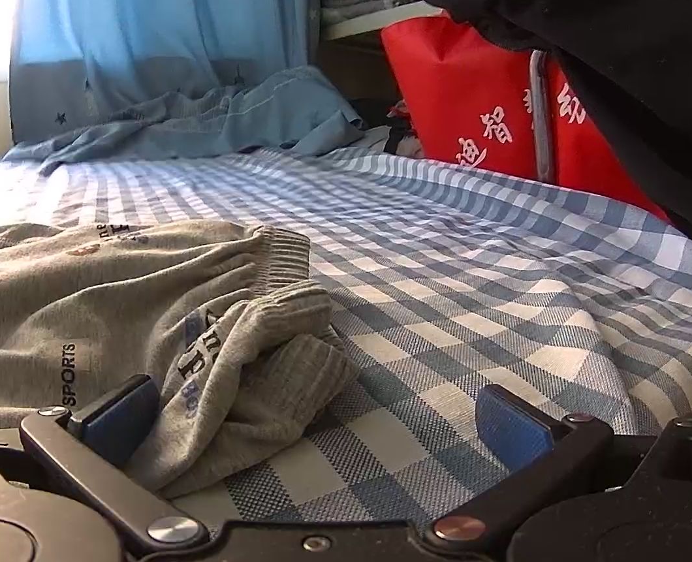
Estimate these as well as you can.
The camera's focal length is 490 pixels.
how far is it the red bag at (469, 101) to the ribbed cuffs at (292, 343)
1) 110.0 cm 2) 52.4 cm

2)

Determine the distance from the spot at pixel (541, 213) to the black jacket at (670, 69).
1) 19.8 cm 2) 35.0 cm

1)

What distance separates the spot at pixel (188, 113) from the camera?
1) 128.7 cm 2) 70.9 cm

1)

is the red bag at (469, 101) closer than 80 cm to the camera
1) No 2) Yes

2)

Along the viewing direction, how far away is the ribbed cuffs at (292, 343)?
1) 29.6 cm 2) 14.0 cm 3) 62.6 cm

2)

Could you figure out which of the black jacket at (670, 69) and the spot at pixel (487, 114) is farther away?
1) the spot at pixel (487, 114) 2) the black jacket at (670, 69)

1)

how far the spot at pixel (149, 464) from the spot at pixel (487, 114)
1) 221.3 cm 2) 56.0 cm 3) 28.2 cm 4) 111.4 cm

2)

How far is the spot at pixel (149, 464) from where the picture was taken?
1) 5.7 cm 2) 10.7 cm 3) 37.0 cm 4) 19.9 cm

2)

